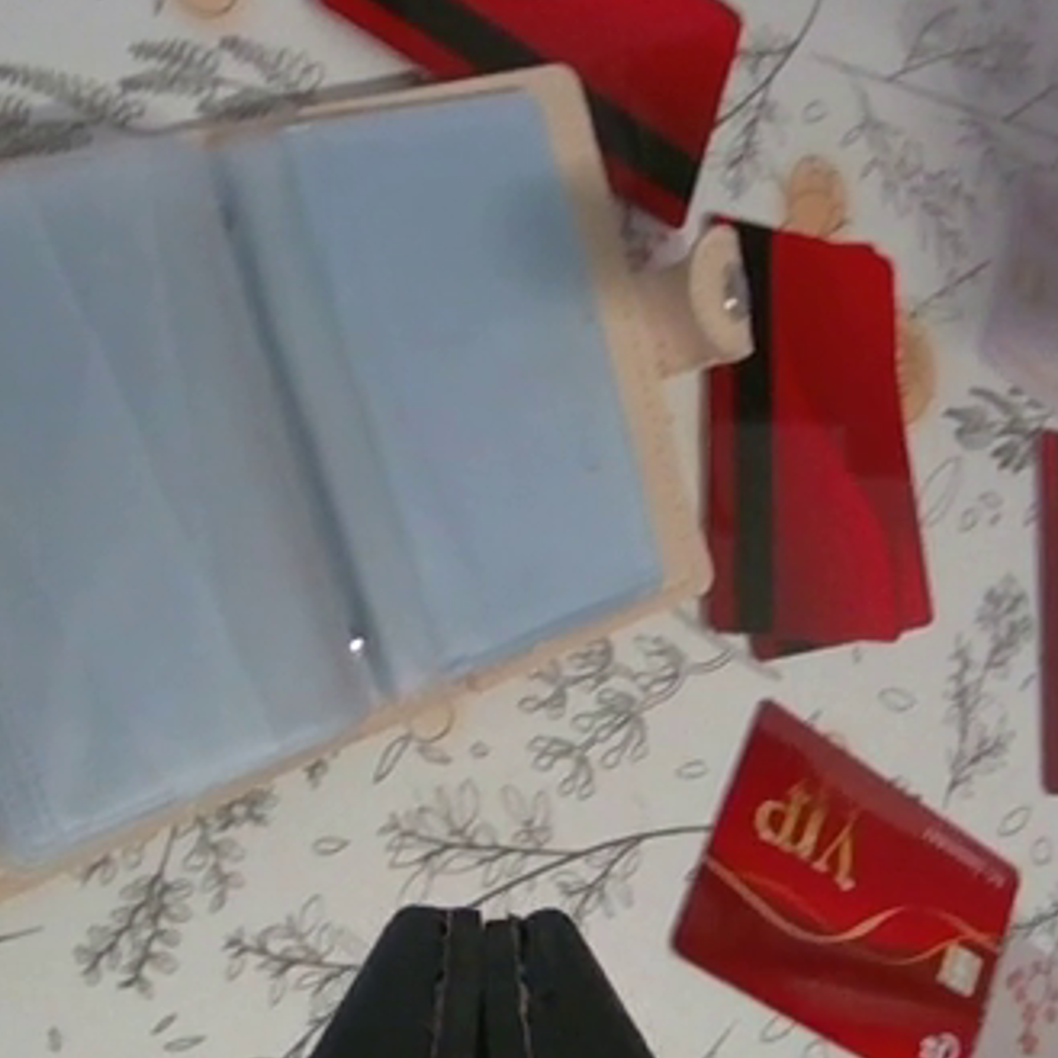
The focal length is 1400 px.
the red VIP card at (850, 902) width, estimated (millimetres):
53
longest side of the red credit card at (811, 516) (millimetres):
88
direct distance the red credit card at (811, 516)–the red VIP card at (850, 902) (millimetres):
79
